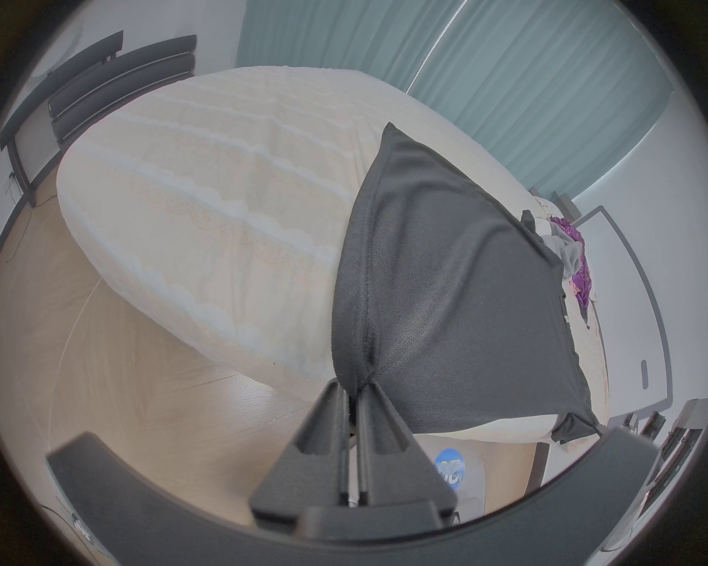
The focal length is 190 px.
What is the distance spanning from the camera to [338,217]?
0.529 ft

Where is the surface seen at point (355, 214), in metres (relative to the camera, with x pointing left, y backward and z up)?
(-0.002, -0.159, 0.059)

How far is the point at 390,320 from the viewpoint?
13.6 centimetres

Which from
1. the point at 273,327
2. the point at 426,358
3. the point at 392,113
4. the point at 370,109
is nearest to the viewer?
the point at 273,327

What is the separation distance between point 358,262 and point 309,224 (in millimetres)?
52

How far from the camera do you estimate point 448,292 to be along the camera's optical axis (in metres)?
0.166

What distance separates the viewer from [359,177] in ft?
0.647

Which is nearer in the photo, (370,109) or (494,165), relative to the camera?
(370,109)

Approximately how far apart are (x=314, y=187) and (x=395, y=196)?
8.5 centimetres

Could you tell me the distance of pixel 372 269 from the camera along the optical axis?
0.145 m

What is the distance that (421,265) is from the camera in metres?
0.169

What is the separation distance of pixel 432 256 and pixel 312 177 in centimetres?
14.1

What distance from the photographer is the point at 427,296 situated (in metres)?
0.156

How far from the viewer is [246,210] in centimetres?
13.0

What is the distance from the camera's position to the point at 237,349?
4.36 inches

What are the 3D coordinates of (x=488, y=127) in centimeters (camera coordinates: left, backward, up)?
(-101.2, -99.8, 117.4)

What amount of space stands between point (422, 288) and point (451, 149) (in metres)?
0.529

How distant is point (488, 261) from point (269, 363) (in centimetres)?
27.2

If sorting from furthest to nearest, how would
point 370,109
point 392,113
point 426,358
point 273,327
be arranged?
point 392,113 → point 370,109 → point 426,358 → point 273,327

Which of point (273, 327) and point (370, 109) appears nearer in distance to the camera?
point (273, 327)

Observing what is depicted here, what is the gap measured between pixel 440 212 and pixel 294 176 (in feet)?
0.572

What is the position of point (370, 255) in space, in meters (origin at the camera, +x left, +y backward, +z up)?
(-0.013, -0.148, 0.021)

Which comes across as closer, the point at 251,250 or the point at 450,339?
the point at 251,250
